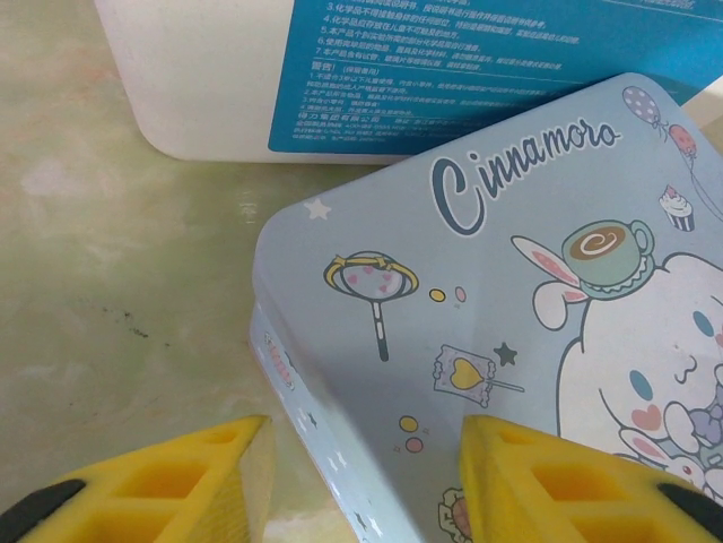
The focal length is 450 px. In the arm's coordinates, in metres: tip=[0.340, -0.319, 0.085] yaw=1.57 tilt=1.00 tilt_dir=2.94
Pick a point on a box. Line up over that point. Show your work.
Box: at (523, 274)
Where the gripper would land: (366, 410)
Error right in the picture ~ 0.041 m
Error up in the picture ~ 0.035 m
Picture right, in the arm's axes = (cos(yaw), sin(yaw)) = (cos(1.57), sin(1.57)) = (0.001, 1.000)
Picture up, in the arm's axes = (-sin(yaw), cos(yaw)) = (-1.000, 0.001)
Move = error right * picture right + error up * picture up = 0.041 * (0.001, 1.000) + 0.035 * (-1.000, 0.001) = (-0.035, 0.041) m
Target = tip + move = (0.340, -0.319) + (-0.035, 0.041) = (0.305, -0.278) m
Distance to move = sqrt((-0.035)**2 + 0.041**2) = 0.054 m
Lined up already (within 0.02 m)? 0.054 >= 0.02, so no
